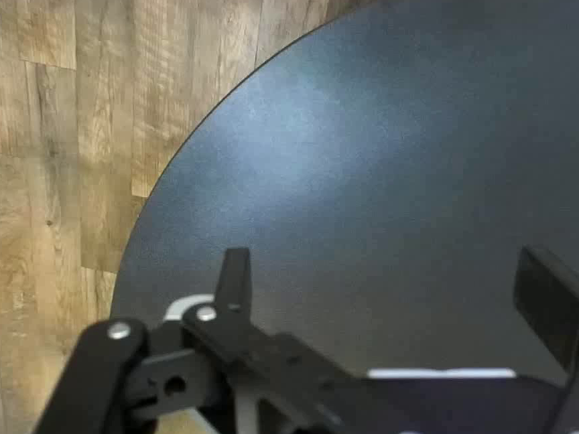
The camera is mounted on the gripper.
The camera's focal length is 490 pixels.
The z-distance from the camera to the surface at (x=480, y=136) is 463 mm.
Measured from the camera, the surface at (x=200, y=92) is 1310 mm away.
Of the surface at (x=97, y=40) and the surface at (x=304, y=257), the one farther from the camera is the surface at (x=97, y=40).
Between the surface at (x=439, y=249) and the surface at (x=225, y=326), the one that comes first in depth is the surface at (x=225, y=326).
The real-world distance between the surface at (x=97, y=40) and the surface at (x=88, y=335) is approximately 1364 mm.
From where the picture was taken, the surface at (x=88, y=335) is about 106 mm away.
